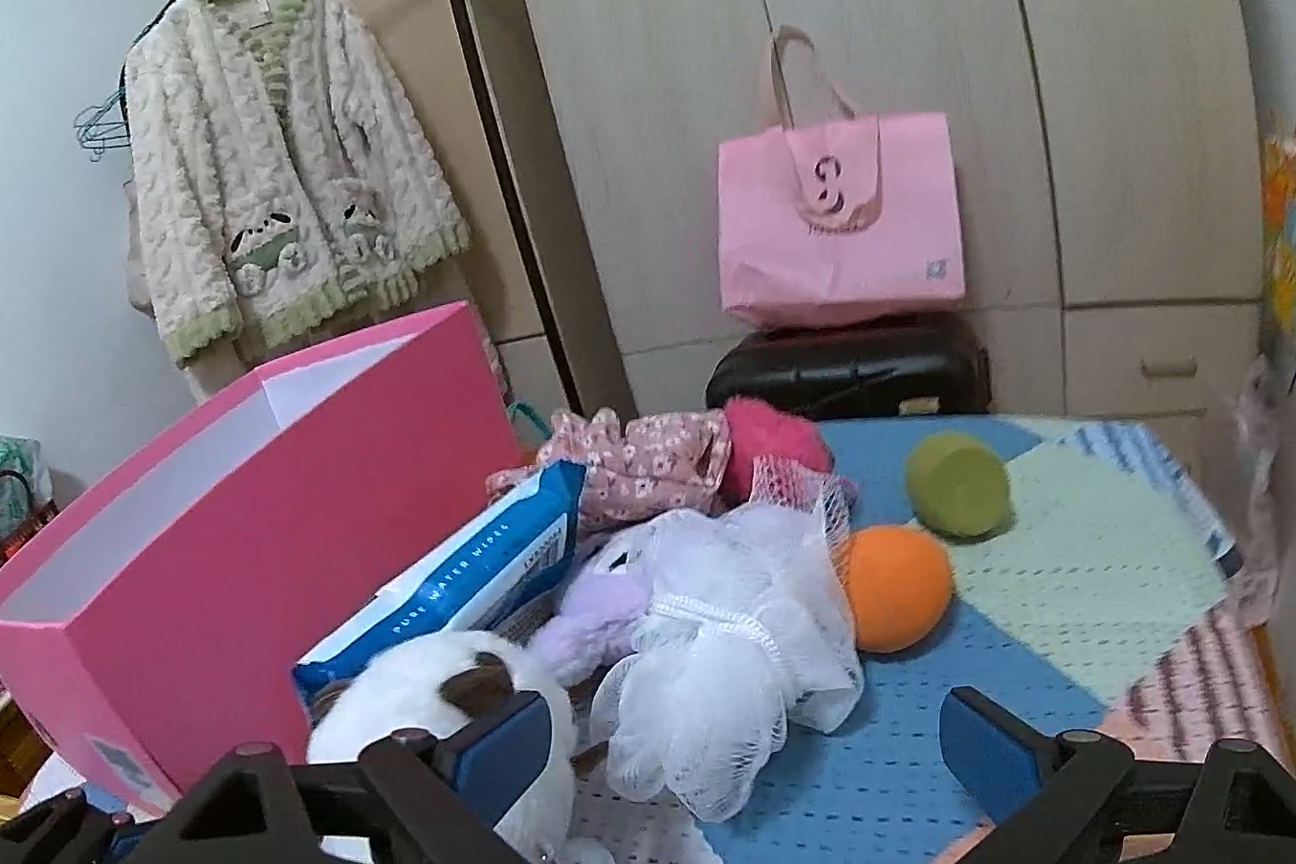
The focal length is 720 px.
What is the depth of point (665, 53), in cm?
84.6
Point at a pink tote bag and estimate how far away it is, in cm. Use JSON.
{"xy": [841, 231], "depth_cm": 84.1}
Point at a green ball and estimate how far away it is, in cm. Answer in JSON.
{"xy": [955, 484], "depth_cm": 26.8}
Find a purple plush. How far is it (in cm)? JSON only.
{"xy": [602, 613], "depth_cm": 22.9}
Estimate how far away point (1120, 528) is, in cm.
26.4
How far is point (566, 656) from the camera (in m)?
0.22
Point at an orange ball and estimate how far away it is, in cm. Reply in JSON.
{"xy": [898, 585], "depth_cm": 21.5}
